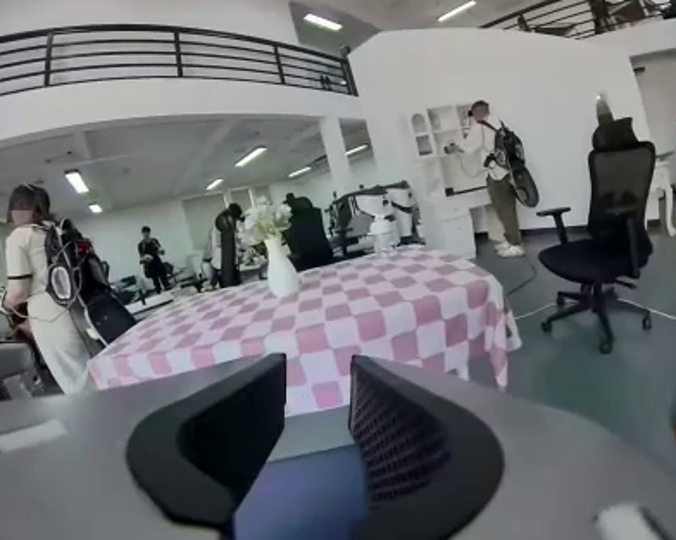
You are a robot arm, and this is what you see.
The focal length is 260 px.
sensor-to-table at 337,311 distance: 0.67 m.
d(pixel 392,52, the table at 337,311): 4.02 m.
range pixel 192,216 to pixel 164,14: 4.09 m.
measured depth of pixel 209,59: 2.43 m.
point-to-point distance pixel 376,326–pixel 230,333: 0.38 m.
camera range to pixel 230,333: 0.65 m.
